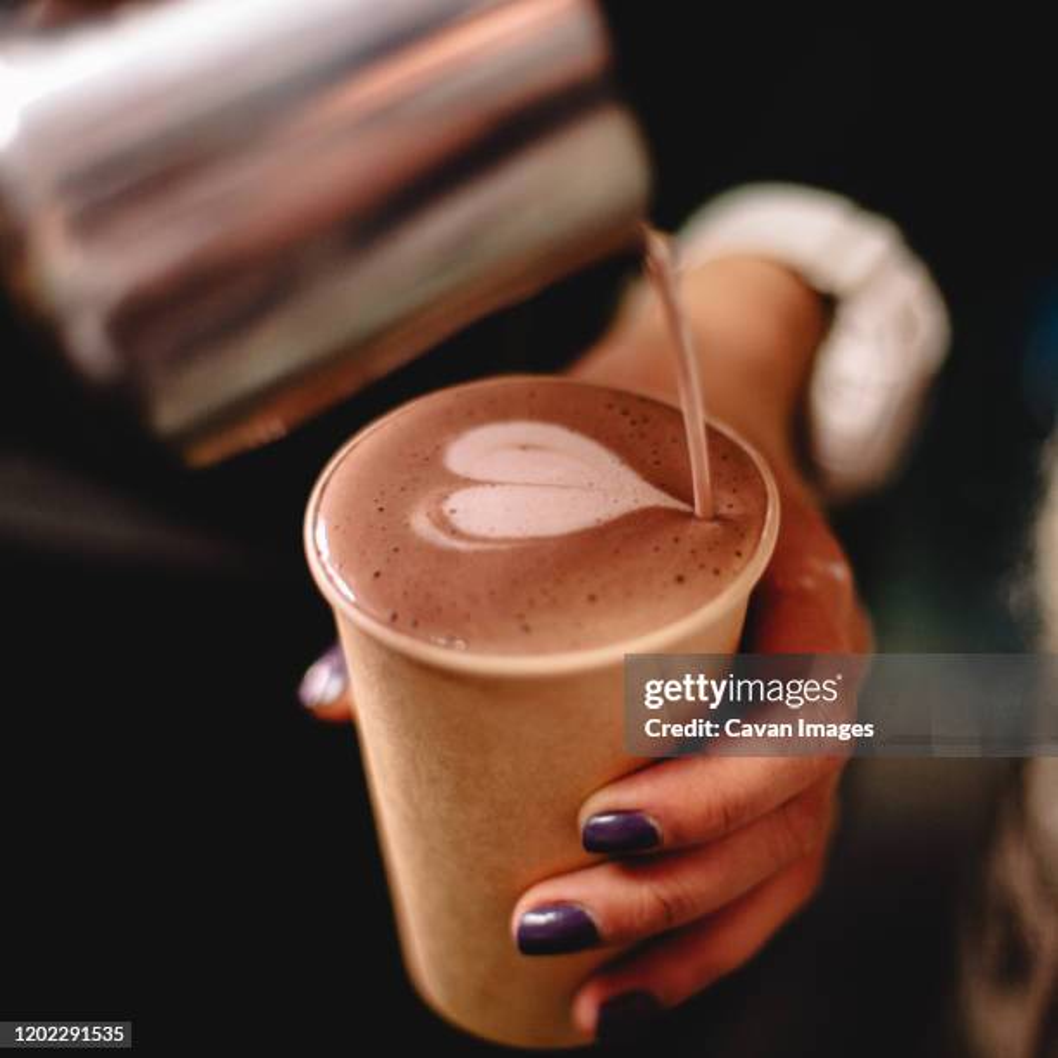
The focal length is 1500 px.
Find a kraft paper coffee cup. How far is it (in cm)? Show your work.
Location: (497, 787)
Edges: (445, 1015), (714, 424)
Apparent size = √((714 − 445)² + (1015 − 424)²) = 649 px
Physical size ≈ 11.9 cm
Depth = focal length × physical size ÷ apparent size = 1500 × 11.9 ÷ 649 = 27.5 cm
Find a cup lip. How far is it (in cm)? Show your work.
Location: (555, 657)
Edges: (313, 574), (770, 560)
Apparent size = √((770 − 313)² + (574 − 560)²) = 457 px
Physical size ≈ 7.6 cm
Depth = focal length × physical size ÷ apparent size = 1500 × 7.6 ÷ 457 = 24.9 cm
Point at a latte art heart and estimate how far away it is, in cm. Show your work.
Location: (533, 486)
Edges: (415, 514), (685, 503)
Apparent size = √((685 − 415)² + (514 − 503)²) = 270 px
Physical size ≈ 5.1 cm
Depth = focal length × physical size ÷ apparent size = 1500 × 5.1 ÷ 270 = 28.3 cm
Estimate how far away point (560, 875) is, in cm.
28.7
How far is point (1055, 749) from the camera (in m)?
0.325
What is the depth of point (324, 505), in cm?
28.3
